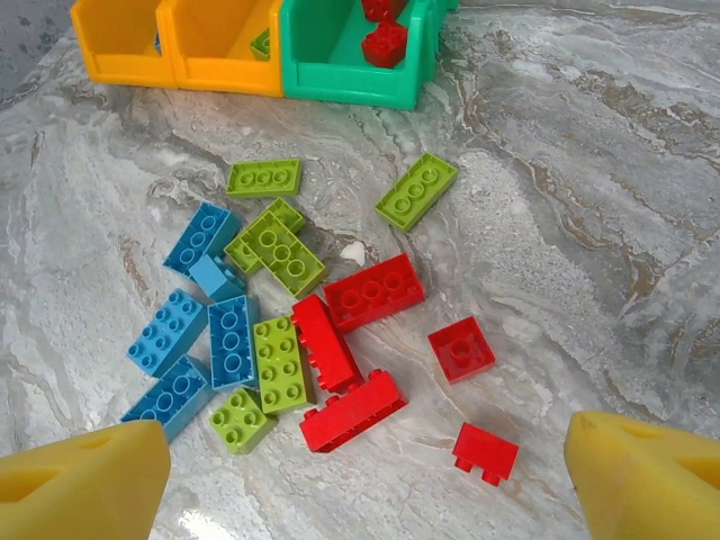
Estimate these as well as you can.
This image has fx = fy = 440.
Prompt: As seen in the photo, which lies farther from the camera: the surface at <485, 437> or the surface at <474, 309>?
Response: The surface at <474, 309>.

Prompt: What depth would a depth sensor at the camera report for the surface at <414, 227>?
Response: 0.339 meters.

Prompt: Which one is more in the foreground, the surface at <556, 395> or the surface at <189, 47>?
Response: The surface at <556, 395>.

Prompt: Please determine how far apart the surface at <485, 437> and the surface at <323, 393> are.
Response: 0.114 meters.

